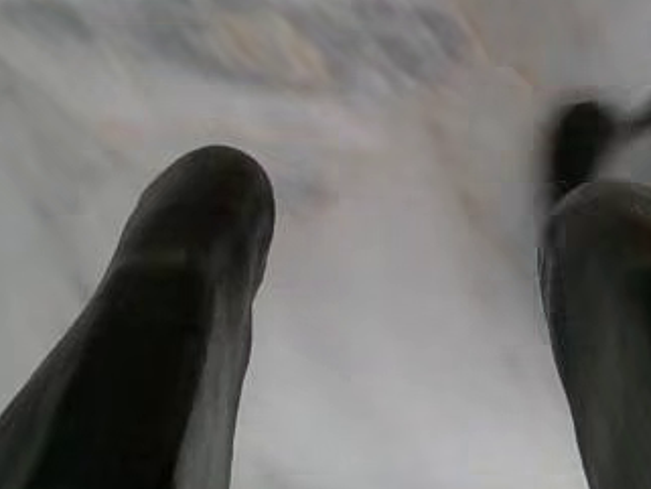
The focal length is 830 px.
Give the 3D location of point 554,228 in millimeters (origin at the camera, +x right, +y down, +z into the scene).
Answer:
(28, -2, 100)

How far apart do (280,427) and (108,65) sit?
32.8cm

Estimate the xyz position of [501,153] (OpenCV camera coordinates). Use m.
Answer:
(0.134, -0.069, 0.629)

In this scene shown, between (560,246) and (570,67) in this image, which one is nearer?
(560,246)

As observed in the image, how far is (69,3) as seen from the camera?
662 mm

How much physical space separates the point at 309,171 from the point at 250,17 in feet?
0.422

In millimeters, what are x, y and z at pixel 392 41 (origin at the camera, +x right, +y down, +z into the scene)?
(51, -154, 625)

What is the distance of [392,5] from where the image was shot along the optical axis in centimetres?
61.7

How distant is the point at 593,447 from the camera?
8.7 centimetres

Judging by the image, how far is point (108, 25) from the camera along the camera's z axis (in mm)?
659

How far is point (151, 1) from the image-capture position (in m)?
0.648

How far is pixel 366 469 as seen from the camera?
2.310ft

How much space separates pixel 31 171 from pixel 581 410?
2.216 feet

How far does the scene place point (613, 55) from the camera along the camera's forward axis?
59.9 centimetres

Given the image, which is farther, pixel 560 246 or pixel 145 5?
pixel 145 5

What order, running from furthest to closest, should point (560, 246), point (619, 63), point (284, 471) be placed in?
point (284, 471)
point (619, 63)
point (560, 246)

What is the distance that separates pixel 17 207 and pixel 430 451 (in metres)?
0.401

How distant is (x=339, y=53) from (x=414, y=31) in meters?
0.060

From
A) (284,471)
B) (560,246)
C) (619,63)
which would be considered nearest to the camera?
(560,246)

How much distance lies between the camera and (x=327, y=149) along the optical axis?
0.655 metres

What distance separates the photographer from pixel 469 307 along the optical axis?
658mm

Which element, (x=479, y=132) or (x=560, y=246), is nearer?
(x=560, y=246)

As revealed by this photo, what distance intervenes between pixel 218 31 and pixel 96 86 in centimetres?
11.2
